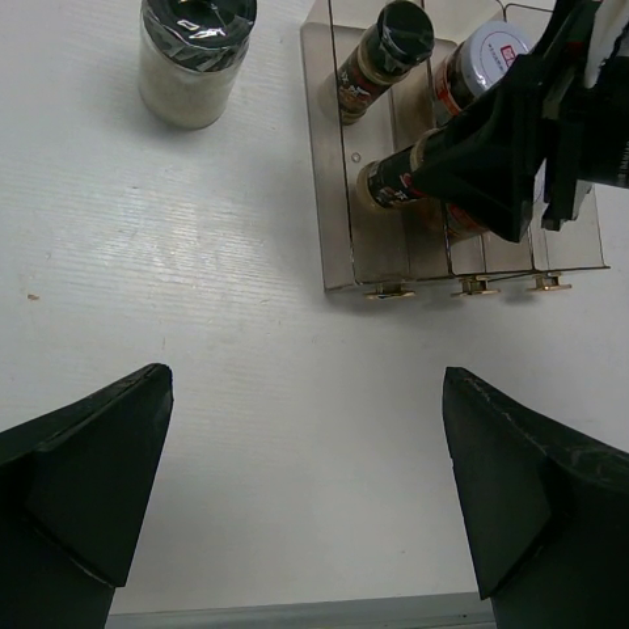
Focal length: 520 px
* **estimated depth of the pale round lid at (494,46):** 363 mm
* **the pale round lid at (494,46) lateral side:** Right
